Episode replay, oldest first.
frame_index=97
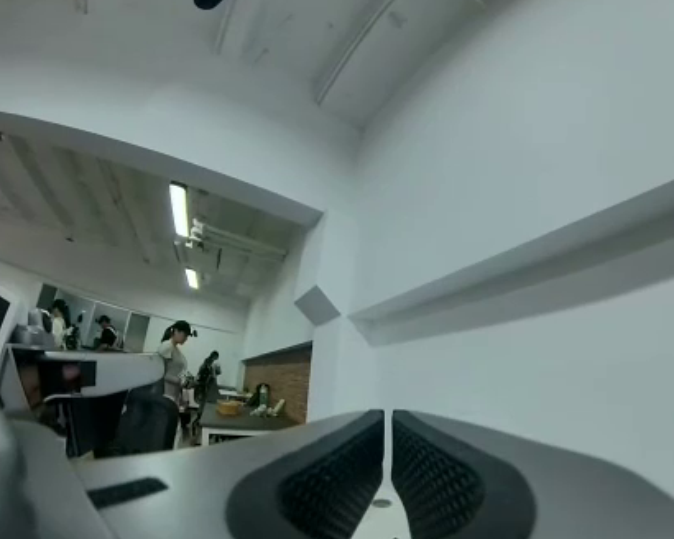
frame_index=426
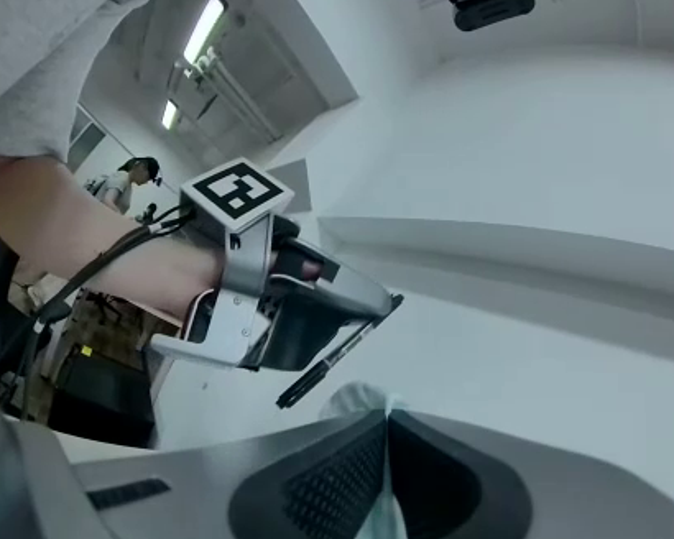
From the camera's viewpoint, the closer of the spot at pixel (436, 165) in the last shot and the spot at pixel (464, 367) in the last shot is the spot at pixel (464, 367) in the last shot.
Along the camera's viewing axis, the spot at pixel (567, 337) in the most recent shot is 0.38 m out.
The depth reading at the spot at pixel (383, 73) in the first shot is 1.58 m.
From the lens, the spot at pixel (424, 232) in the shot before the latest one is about 0.91 m away.
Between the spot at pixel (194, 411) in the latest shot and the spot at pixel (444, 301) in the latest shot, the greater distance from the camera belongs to the spot at pixel (194, 411) in the latest shot.
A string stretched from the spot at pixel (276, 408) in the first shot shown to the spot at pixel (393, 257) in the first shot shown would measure 2.38 m.
